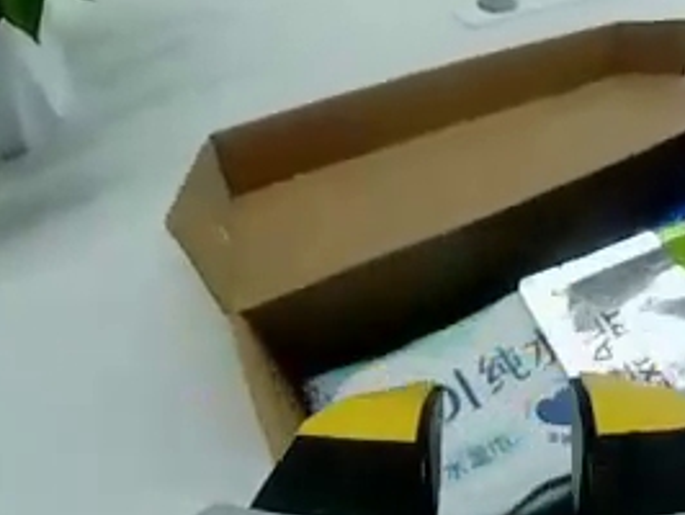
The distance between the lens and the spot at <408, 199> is 0.253 m.
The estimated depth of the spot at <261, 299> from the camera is 0.194 m.
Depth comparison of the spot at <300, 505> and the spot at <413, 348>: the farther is the spot at <413, 348>.
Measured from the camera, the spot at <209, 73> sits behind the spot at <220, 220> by 0.199 m.
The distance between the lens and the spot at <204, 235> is 0.216 m.
